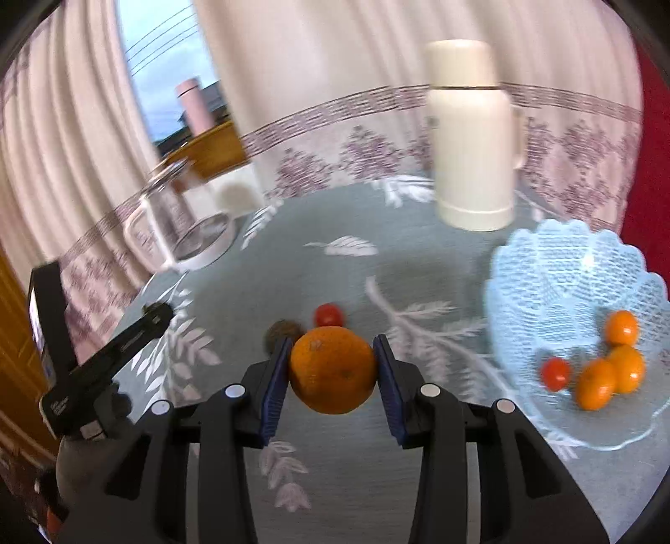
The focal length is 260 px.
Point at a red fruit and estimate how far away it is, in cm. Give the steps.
Location: (329, 314)
Edge pixels: (314, 314), (343, 314)
Size in pixels = 343 − 314 = 29 px
Actual size ≈ 2.7 cm
Depth = focal length × actual size ÷ size in pixels = 260 × 2.7 ÷ 29 = 24.2 cm
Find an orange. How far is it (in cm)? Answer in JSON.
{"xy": [333, 365], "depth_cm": 9.7}
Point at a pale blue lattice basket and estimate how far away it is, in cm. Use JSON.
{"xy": [547, 289], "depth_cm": 18.7}
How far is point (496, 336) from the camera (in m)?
0.139
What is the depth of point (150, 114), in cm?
53.8
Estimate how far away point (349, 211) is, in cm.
41.2
